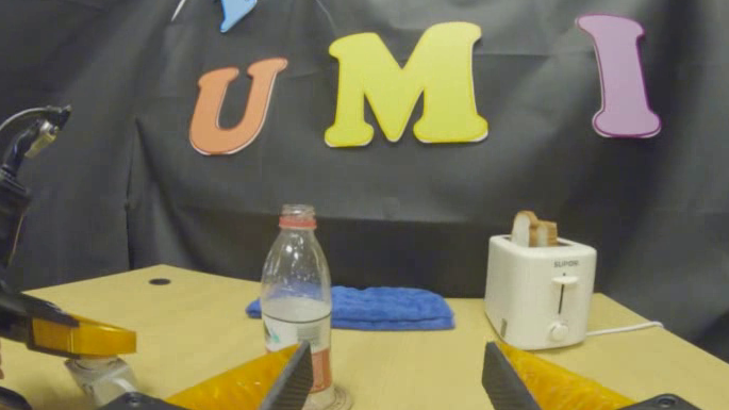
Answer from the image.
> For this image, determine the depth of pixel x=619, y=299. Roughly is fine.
about 54 cm
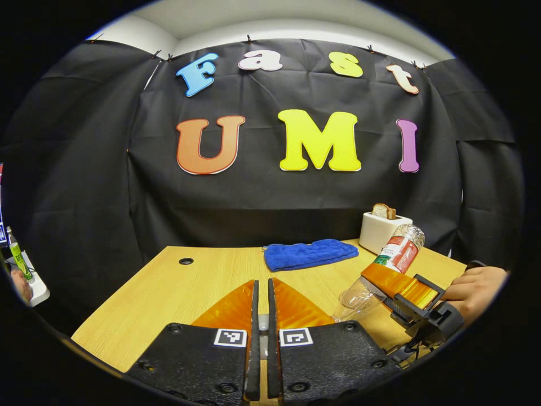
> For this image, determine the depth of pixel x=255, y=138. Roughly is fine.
about 68 cm
